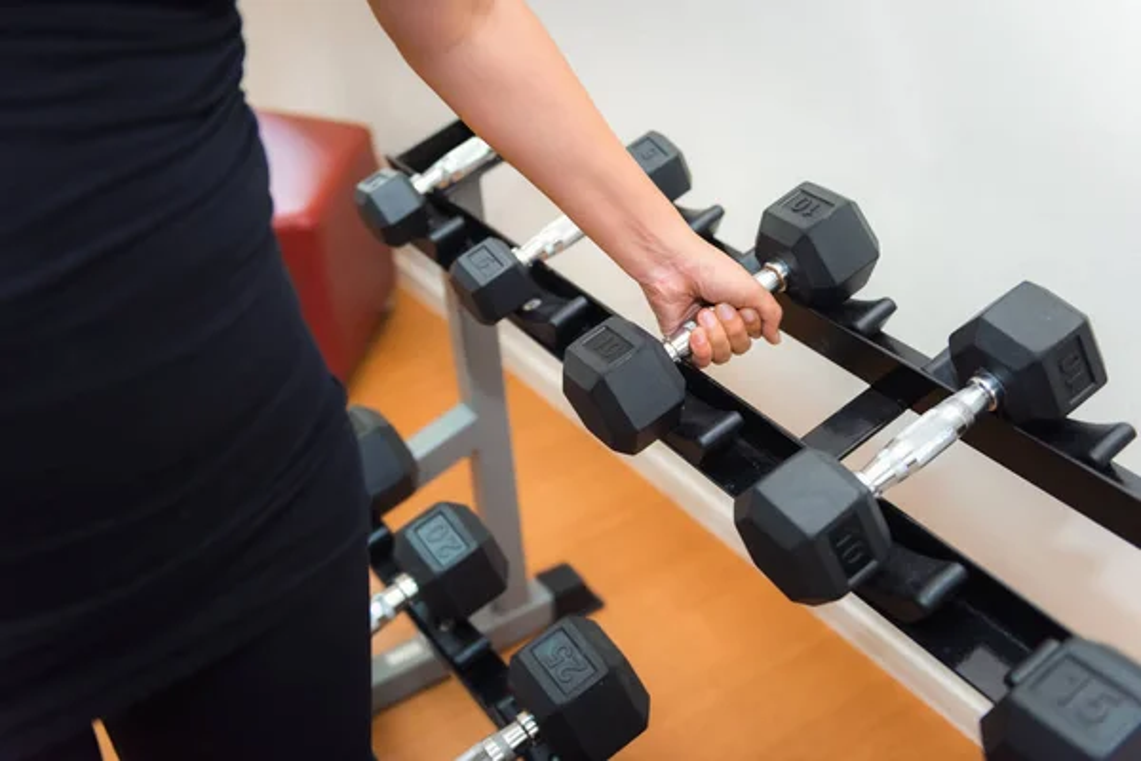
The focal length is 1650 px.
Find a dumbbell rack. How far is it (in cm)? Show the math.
Pixel: (495, 512)
Edge pixels: (478, 701), (489, 164)
Span in pixels = sqrt((489 - 478)**2 + (701 - 164)**2) = 537 px
Actual span ~ 48.8 cm
Distance from the camera = focal length * actual span / span in pixels = 1650 * 48.8 / 537 = 149.9 cm
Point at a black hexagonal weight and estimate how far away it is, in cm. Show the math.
Pixel: (812, 527)
Edge pixels: (761, 480), (866, 577)
Span in pixels = sqrt((866 - 761)**2 + (577 - 480)**2) = 143 px
Actual span ~ 8.4 cm
Distance from the camera = focal length * actual span / span in pixels = 1650 * 8.4 / 143 = 96.9 cm
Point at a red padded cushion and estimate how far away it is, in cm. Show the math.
Pixel: (328, 231)
Edge pixels: (303, 117), (347, 381)
Span in pixels = sqrt((347 - 303)**2 + (381 - 117)**2) = 268 px
Actual span ~ 31.5 cm
Distance from the camera = focal length * actual span / span in pixels = 1650 * 31.5 / 268 = 193.9 cm
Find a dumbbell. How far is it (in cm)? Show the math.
Pixel: (841, 503)
Edge pixels: (761, 567), (1084, 316)
Span in pixels = sqrt((1084 - 761)**2 + (567 - 316)**2) = 409 px
Actual span ~ 25.1 cm
Distance from the camera = focal length * actual span / span in pixels = 1650 * 25.1 / 409 = 101.3 cm
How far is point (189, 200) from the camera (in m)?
0.834
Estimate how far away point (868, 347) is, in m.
1.091
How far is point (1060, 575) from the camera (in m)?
1.370
